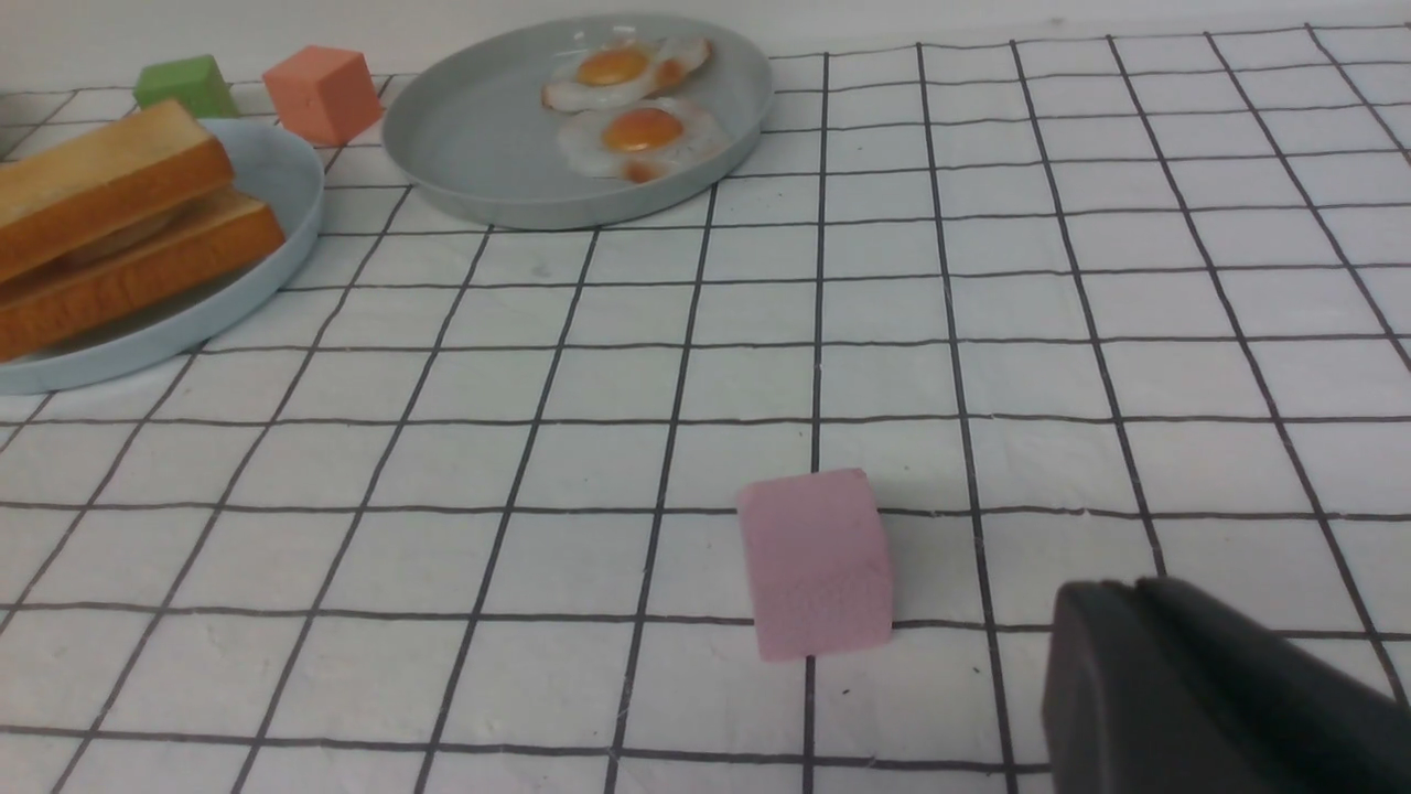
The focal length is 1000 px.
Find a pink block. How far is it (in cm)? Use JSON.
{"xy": [810, 522], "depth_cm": 25.3}
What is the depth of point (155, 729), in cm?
27.1
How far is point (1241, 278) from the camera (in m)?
0.368
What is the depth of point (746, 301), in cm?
38.7
